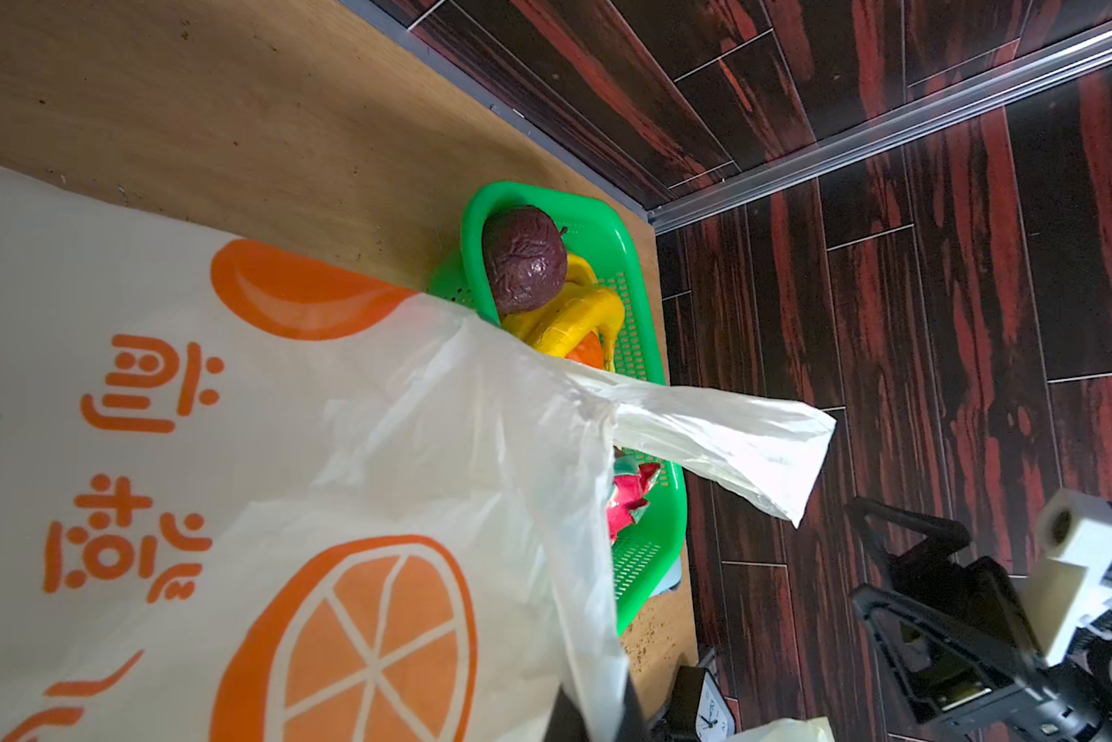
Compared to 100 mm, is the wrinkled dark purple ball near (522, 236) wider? No.
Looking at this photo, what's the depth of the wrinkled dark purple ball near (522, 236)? 347 mm.
